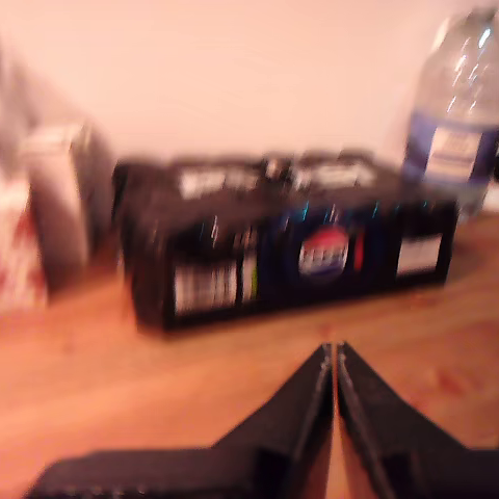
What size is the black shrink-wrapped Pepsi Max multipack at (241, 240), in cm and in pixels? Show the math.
Physical span ≈ 38.3 cm
Edges: (121, 245), (453, 232)
Apparent span = sqrt((453 - 121)^2 + (245 - 232)^2) = 332 px
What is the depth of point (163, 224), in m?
0.443
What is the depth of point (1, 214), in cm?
44.7
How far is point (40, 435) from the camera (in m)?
0.364
